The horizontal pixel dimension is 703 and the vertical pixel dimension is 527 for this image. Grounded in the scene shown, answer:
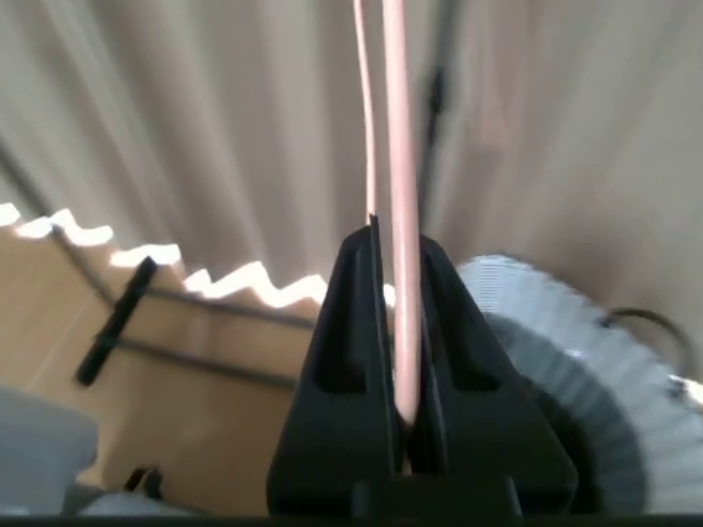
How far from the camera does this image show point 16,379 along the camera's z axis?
3.675 feet

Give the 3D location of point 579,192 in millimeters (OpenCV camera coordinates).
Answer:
(416, -130, 864)

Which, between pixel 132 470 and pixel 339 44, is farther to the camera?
pixel 132 470

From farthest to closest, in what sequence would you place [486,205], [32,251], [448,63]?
[32,251] > [486,205] > [448,63]

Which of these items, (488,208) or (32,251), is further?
(32,251)

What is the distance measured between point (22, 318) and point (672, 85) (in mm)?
1449

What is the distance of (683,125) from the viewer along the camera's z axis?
0.70 metres

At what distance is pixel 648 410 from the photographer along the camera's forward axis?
71.1 centimetres

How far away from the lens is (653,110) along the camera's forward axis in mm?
690

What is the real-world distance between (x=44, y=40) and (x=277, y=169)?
0.42m

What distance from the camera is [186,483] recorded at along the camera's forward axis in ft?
3.30

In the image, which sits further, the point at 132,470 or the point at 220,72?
the point at 132,470

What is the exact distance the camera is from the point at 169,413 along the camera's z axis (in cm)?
107.8

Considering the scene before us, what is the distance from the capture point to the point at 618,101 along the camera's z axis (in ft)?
2.28

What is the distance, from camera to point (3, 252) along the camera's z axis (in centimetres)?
130.6

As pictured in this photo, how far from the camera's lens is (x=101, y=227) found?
126.5 cm

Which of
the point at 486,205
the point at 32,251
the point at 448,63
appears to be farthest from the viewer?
the point at 32,251

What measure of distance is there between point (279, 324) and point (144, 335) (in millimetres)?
334

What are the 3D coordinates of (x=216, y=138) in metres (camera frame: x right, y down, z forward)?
(-0.259, -0.240, 0.909)

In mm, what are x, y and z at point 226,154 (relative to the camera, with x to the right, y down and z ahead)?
(-249, -217, 947)

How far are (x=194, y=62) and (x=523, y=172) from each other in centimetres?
59.6

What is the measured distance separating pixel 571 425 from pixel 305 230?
2.240ft

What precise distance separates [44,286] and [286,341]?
26.28 inches
